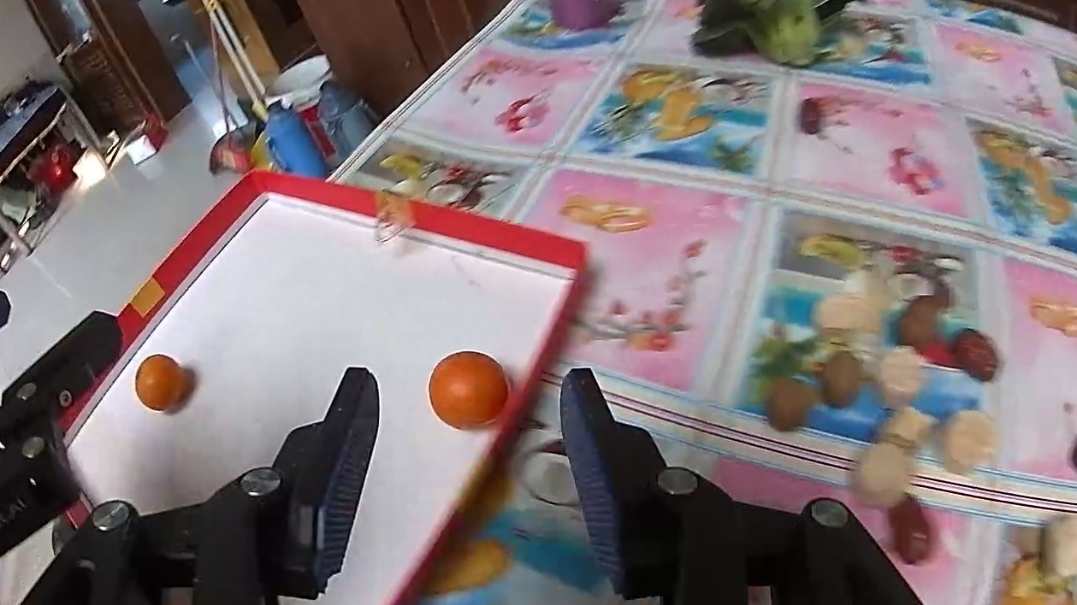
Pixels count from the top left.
The orange seen at column 467, row 390 measures 1.3 inches across.
Measured from the camera, the closer of the red-rimmed white tray and the orange seen at column 467, row 390 is the orange.
The distance from the orange seen at column 467, row 390 to the red-rimmed white tray seen at column 282, row 289 is 6.3 inches.
